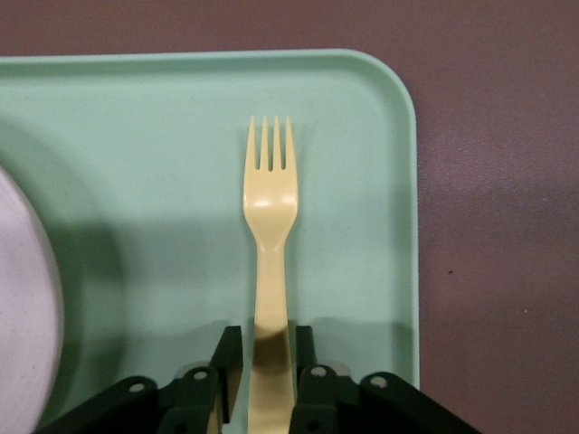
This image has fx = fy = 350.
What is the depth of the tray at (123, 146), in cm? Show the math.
Physical size: about 13.7 cm
Edges: (205, 53), (213, 349)
Apparent size = sqrt((213 - 205)^2 + (349 - 53)^2) = 296 px
Distance = focal length * physical size / apparent size = 350 * 13.7 / 296 = 16.2 cm
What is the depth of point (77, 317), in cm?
16.8
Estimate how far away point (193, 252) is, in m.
0.168
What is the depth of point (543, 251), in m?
0.169
